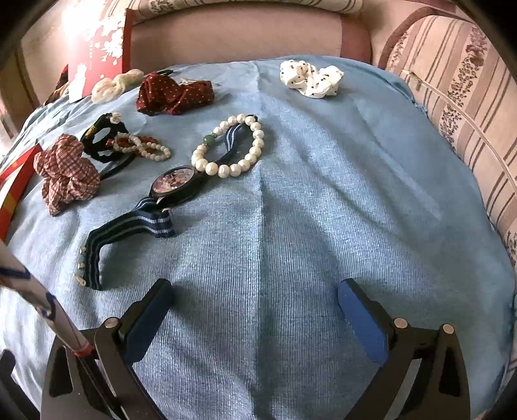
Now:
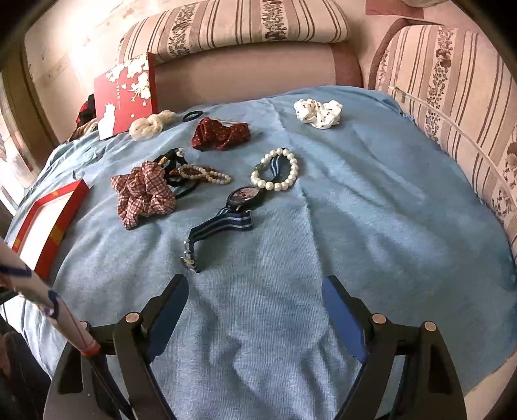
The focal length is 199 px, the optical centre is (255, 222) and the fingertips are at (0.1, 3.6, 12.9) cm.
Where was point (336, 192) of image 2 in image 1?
[314, 190]
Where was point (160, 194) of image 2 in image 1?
[75, 176]
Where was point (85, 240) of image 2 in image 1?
[24, 223]
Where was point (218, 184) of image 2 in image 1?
[153, 161]
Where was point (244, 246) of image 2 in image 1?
[155, 263]
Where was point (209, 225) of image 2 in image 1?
[113, 226]
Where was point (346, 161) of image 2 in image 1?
[338, 144]
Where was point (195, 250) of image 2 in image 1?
[101, 258]
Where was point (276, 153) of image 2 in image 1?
[236, 121]
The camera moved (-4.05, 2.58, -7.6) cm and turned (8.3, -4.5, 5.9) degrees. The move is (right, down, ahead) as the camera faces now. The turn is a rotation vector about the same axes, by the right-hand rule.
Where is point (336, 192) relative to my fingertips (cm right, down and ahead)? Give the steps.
Same point in image 1: (314, 190)
Lens distortion: small
With the camera's turn undone = (314, 190) rotated by (-8.3, 4.5, -5.9) degrees = (328, 212)
Shift in y = 212 - 192 = 20 px
Pixels from centre = 212 - 222 = -10 px
Depth = (focal length * move down - pixels from centre * move ahead) / shift = (199 * 2.58 - (-10) * (-7.6)) / 20 = (513.42 - 76) / 20 = 437.42 / 20 = 21.9 cm
Right of the camera: about 9.6 cm
Down from the camera: about -3.6 cm
Offset = (right, down, depth) - fingertips = (9.6, -3.6, 21.9) - (0.1, 3.6, 12.9) = (9.5, -7.2, 9.0) cm
Is that point where the fingertips would close? no
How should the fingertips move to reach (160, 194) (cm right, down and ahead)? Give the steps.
Same point in image 1: (75, 176)
Lens distortion: too large to triangulate
Depth by eye: about 20.7 cm
Right of the camera: about -10.8 cm
Down from the camera: about -3.2 cm
Offset = (right, down, depth) - fingertips = (-10.8, -3.2, 20.7) - (0.1, 3.6, 12.9) = (-10.9, -6.8, 7.8) cm
Is that point where the fingertips would close? no
